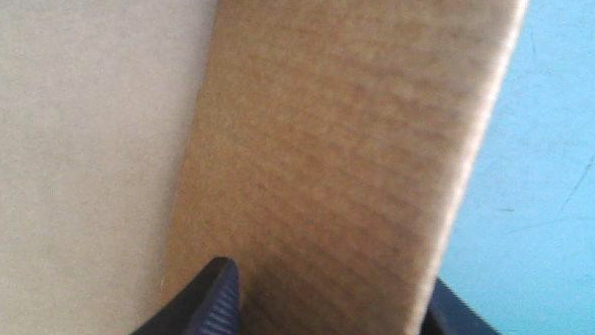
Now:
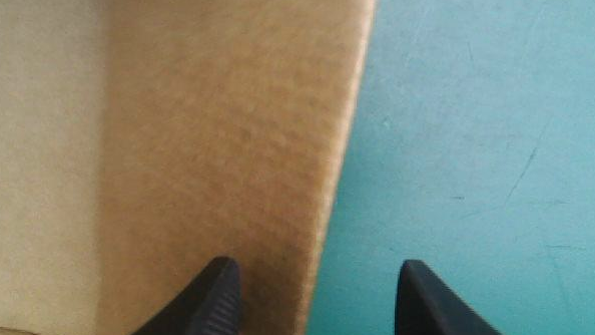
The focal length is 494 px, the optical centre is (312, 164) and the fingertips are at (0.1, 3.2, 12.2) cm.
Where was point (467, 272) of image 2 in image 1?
[510, 294]
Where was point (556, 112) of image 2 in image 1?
out of view
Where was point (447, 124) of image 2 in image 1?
[502, 126]
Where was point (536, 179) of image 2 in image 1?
[590, 191]
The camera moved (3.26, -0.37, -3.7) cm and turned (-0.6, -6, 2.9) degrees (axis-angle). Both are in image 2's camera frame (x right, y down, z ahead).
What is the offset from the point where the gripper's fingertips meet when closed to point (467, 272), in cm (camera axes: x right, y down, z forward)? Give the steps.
Same point in image 1: (510, 294)
Lens distortion: small
Without the rotation = (510, 294) rotated by (0.6, 6, -2.9) degrees = (579, 283)
Parallax in x = 579 - 467 = 112 px
Pixels from centre = 579 - 312 = 267 px
Depth = (focal length * move right - pixels from centre * move ahead) / parallax = (494 * 3.26 - 267 * (-3.7)) / 112 = (1610.44 - (-987.9)) / 112 = 2598.34 / 112 = 23.2 cm
Right of the camera = (x - centre x) * depth / focal length = (467 - 312) * 23.2 / 494 = 7.3 cm
Down from the camera = (y - centre y) * depth / focal length = (272 - 164) * 23.2 / 494 = 5.1 cm
From the fingertips = (right, down, depth) - fingertips = (7.3, 5.1, 23.2) - (0.1, 3.2, 12.2) = (7.2, 1.9, 11.0) cm
Between the fingers? no
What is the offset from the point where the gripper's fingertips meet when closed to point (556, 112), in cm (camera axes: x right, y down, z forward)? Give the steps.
Same point in image 1: out of view, so can't triangulate
Estimated depth ≈ 22.4 cm
Right of the camera ≈ 10.9 cm
Down from the camera ≈ -2.3 cm
From the fingertips = (right, down, depth) - fingertips = (10.9, -2.3, 22.4) - (0.1, 3.2, 12.2) = (10.8, -5.5, 10.2) cm
Between the fingers? no
